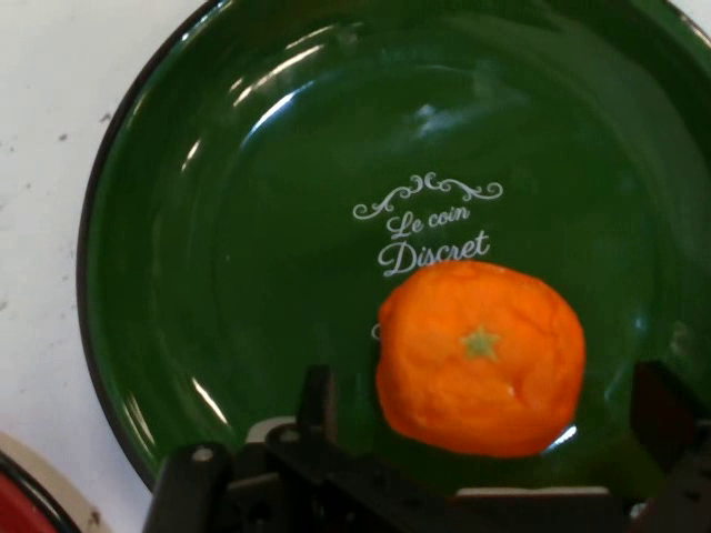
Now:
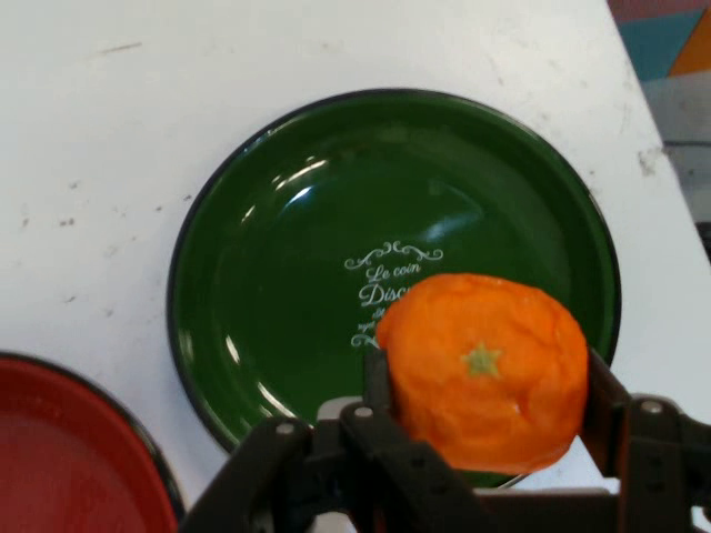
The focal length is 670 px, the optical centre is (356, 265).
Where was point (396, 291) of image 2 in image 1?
[434, 251]
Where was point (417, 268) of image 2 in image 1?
[464, 213]
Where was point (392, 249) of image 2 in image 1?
[424, 185]
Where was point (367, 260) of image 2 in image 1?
[387, 205]
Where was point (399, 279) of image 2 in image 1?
[438, 232]
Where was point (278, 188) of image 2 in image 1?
[240, 99]
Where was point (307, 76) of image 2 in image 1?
out of view
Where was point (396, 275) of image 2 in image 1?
[432, 227]
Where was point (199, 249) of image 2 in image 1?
[124, 205]
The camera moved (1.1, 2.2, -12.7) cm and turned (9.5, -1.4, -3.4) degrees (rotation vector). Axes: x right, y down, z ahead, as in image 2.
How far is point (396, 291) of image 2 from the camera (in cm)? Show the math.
Match in image 1: (434, 251)
Lens distortion: small
Corrected for the turn = (434, 251) rotated by (-9.5, 1.4, 3.4) degrees = (449, 368)
Parallax in y = 368 - 291 = 77 px
Pixels from centre = 368 - 265 = 103 px
Depth = (focal length · move down - pixels from centre · move ahead) / parallax = (670 · 2.2 - 103 · (-12.7)) / 77 = (1474 - (-1308.1)) / 77 = 2782.1 / 77 = 36.1 cm
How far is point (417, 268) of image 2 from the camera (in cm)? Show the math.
Match in image 1: (464, 213)
Lens distortion: small
Corrected for the turn = (464, 213) rotated by (-9.5, 1.4, 3.4) degrees = (481, 331)
Parallax in x = 481 - 417 = 64 px
Pixels from centre = 481 - 356 = 125 px
Depth = (focal length · move right - pixels from centre · move ahead) / parallax = (670 · 1.1 - 125 · (-12.7)) / 64 = (737 - (-1587.5)) / 64 = 2324.5 / 64 = 36.3 cm
